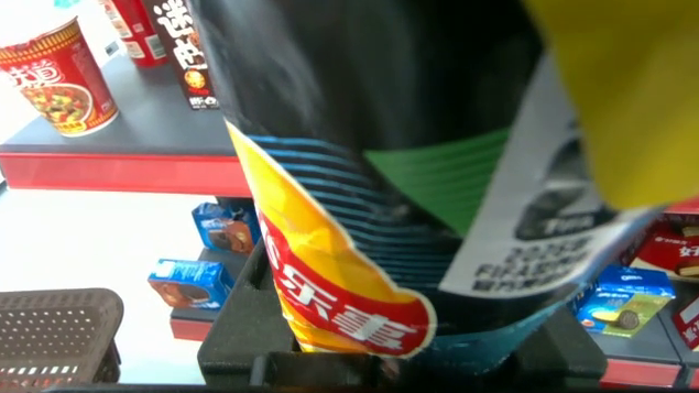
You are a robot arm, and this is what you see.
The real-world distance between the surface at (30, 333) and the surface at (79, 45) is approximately 26.2 centimeters.
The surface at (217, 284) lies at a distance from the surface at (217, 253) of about 11.8 centimeters.
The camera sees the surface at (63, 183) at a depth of 37.2 centimeters.
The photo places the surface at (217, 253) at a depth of 71.4 centimeters.
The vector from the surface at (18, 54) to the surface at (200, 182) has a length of 18.2 centimeters.
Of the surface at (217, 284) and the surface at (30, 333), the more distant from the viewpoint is the surface at (217, 284).
